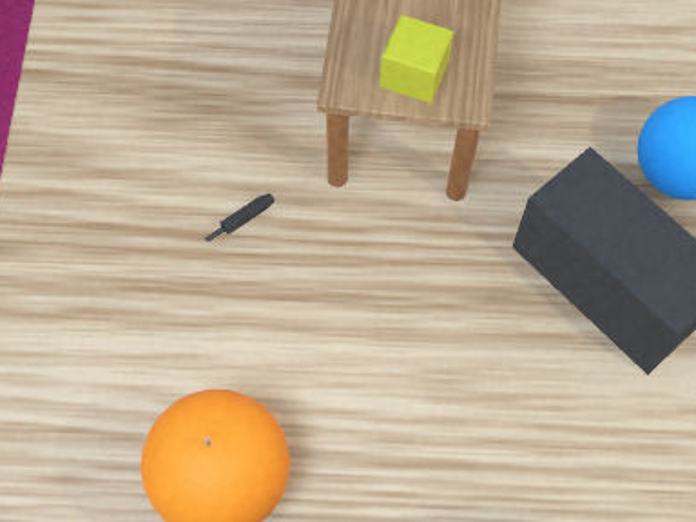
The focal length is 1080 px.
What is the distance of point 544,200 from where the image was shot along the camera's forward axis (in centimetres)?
63.5

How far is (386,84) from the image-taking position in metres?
0.608

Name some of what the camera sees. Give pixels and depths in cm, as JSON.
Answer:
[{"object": "ball", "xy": [691, 147], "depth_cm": 66.0}, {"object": "box", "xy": [620, 260], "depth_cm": 61.9}]

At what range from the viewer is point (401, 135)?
733 millimetres

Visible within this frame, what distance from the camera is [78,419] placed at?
645 millimetres

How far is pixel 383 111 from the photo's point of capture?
60.8 cm

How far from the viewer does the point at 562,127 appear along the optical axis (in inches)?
29.01

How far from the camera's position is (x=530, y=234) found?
0.665m

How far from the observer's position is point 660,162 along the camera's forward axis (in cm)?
67.3
